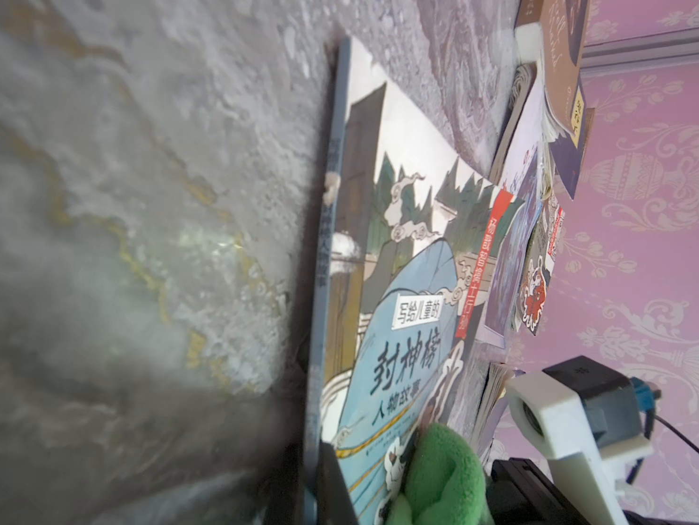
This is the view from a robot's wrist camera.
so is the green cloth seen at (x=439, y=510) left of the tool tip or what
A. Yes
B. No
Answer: B
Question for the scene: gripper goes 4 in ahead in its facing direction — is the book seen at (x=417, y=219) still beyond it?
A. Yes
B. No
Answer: B
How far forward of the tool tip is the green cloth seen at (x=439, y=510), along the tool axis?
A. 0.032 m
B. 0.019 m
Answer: A
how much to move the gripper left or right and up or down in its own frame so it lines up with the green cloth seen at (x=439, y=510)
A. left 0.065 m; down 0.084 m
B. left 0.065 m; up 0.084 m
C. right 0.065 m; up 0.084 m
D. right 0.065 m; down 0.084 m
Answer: D
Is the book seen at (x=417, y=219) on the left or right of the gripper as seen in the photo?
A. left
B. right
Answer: B
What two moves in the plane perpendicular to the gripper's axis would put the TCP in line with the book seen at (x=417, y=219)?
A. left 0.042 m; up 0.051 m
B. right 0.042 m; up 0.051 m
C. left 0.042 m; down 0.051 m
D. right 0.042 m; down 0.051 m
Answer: B
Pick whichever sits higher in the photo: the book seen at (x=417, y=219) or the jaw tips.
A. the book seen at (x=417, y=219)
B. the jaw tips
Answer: A
